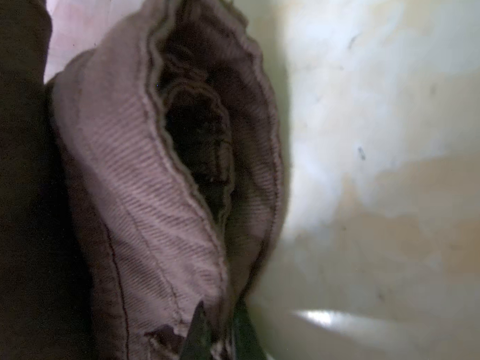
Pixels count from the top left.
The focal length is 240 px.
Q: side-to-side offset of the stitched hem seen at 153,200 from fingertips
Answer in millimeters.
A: left: 19 mm
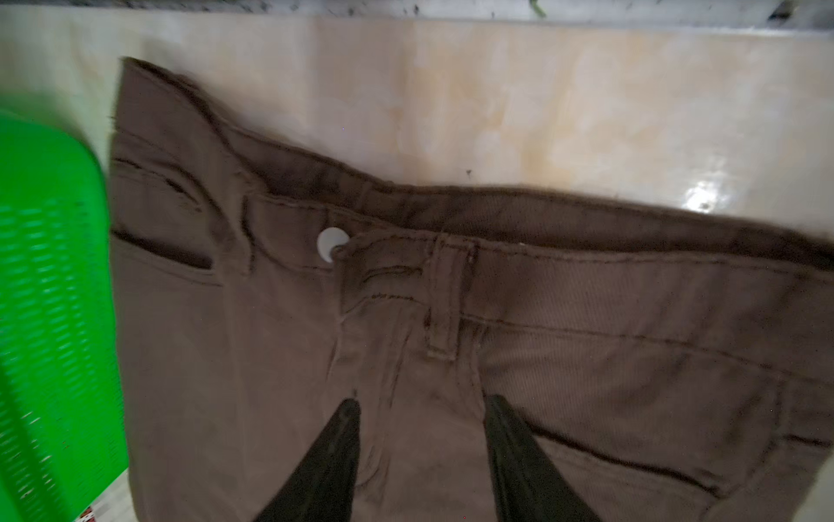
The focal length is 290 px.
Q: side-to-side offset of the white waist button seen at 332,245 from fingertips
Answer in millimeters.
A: left: 44 mm
